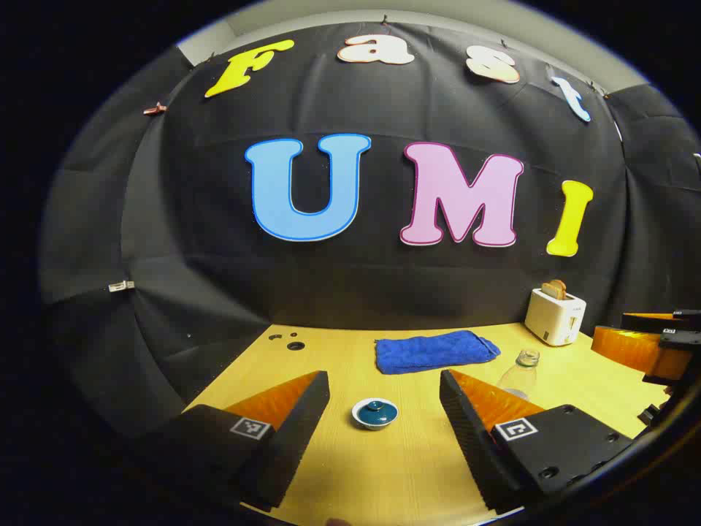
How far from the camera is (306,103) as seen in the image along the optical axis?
0.53 meters

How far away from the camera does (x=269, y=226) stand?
0.63 meters

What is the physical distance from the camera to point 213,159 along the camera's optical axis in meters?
0.58

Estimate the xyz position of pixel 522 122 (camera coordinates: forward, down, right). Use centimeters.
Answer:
(46.1, -51.9, 51.2)

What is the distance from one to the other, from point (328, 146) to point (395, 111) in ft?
0.72

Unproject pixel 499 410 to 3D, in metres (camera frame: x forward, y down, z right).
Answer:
(0.074, 0.080, 0.067)

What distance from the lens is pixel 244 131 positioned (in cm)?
55.6

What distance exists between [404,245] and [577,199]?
0.66 m

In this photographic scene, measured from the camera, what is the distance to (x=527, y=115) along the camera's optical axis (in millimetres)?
447

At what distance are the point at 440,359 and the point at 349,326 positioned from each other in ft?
1.08

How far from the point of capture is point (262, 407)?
0.09 meters

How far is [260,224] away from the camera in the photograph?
0.63 metres

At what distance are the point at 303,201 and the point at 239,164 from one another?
0.823ft

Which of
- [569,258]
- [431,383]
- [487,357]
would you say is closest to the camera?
[431,383]

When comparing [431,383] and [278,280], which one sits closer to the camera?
[431,383]

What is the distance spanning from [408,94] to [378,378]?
2.878 feet

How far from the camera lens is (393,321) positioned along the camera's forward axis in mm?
745

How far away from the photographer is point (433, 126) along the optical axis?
0.52 metres

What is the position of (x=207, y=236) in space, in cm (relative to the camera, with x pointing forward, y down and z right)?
(66.0, -9.8, -46.9)

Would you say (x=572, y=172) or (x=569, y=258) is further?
(x=569, y=258)

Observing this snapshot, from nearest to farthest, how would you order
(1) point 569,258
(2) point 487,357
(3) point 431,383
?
(3) point 431,383 → (2) point 487,357 → (1) point 569,258

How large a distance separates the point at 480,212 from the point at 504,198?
96 mm

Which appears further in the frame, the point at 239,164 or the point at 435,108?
the point at 239,164
